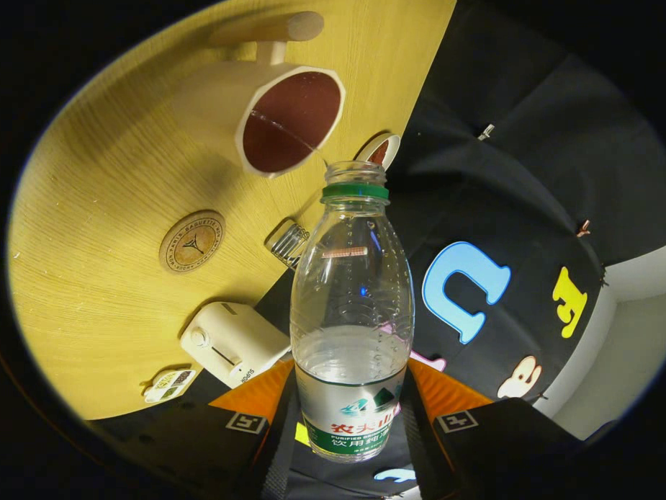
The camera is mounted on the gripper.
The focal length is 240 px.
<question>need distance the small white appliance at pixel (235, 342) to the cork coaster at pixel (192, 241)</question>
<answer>~18.6 centimetres.</answer>
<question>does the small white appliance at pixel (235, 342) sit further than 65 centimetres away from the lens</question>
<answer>No.</answer>
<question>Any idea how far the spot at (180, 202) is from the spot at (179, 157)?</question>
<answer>~5.5 centimetres.</answer>
